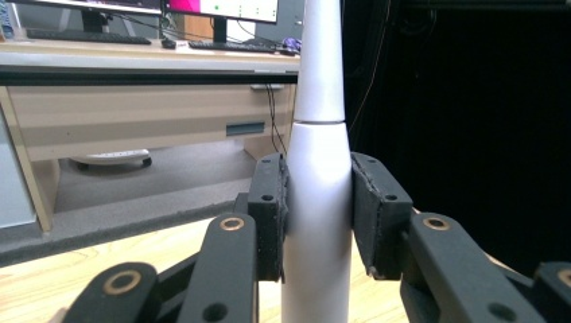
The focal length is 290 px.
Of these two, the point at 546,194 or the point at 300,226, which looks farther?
the point at 546,194

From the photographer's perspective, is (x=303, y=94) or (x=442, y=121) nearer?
(x=303, y=94)

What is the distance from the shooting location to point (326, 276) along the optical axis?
3.82 inches

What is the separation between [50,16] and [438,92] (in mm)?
1883

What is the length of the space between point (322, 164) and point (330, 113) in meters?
0.02

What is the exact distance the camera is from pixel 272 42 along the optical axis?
1.84 m

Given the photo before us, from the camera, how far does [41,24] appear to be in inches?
57.52

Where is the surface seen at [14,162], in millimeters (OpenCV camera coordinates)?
(-960, 2, 1024)

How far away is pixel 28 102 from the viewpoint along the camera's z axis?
39.16 inches

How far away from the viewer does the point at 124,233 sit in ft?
3.97

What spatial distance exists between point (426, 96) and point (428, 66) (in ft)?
0.40

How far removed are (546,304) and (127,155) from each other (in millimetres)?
1814

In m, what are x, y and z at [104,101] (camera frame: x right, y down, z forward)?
(-0.692, -0.230, 1.107)

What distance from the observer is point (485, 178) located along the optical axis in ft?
3.41

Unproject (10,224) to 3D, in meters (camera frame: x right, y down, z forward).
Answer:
(-1.040, 0.235, 1.095)

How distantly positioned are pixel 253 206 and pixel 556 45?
1136 mm

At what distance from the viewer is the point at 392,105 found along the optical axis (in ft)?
4.57

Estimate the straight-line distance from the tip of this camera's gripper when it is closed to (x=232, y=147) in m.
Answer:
2.04

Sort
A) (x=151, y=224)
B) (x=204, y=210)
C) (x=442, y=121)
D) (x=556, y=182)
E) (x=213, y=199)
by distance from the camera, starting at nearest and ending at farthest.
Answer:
(x=556, y=182) < (x=442, y=121) < (x=151, y=224) < (x=204, y=210) < (x=213, y=199)

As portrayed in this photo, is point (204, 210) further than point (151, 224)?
Yes

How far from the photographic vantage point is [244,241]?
0.06 m

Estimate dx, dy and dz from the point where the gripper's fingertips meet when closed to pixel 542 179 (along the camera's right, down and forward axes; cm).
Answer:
(77.1, 4.7, 76.9)

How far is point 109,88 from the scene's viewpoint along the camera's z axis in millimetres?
1097

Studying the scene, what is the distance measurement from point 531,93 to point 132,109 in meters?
1.40

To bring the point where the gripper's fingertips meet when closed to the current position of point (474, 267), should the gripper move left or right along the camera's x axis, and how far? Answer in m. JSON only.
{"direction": "right", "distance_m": 0.027}

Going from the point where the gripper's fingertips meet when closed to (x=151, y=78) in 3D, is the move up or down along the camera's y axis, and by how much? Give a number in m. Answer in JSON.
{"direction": "up", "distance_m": 0.259}

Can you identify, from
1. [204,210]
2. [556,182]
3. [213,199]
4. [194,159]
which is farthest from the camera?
[194,159]
